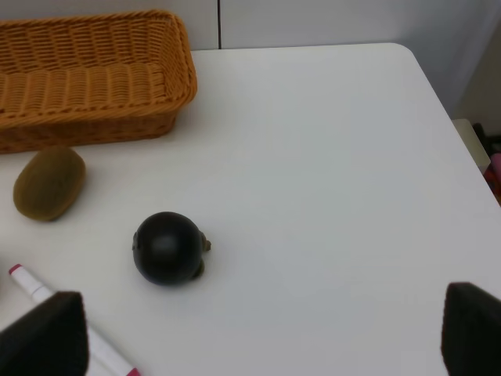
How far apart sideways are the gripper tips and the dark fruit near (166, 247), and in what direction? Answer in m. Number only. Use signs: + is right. -0.072
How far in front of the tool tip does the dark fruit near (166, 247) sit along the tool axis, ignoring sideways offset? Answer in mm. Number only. 240
